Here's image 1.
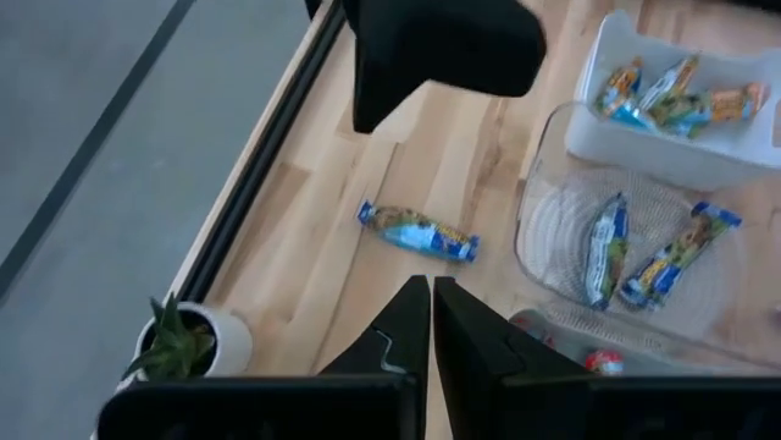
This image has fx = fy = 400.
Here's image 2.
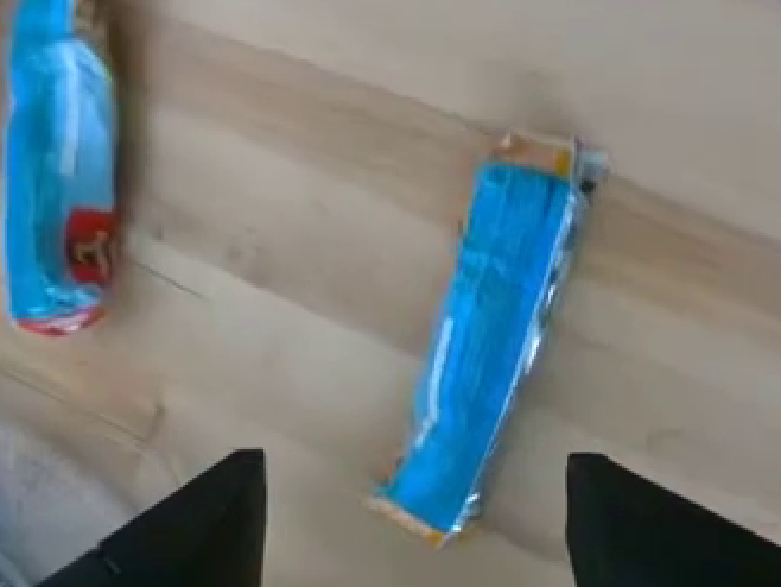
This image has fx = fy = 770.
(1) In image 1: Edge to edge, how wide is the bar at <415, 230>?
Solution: 0.039m
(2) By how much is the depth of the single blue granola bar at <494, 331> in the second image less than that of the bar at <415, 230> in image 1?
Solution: 0.175m
